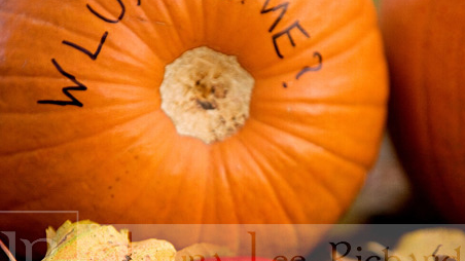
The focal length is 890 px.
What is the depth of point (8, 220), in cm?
38.8
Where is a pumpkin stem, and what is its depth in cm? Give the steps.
Pixel: (206, 94)
Edges: (180, 56), (233, 134)
Size in pixels = sqrt((233 - 180)^2 + (134 - 56)^2) = 94 px
Actual size ≈ 4.2 cm
Depth = focal length * actual size / size in pixels = 890 * 4.2 / 94 = 39.8 cm
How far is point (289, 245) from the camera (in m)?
0.410
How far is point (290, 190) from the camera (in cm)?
39.6
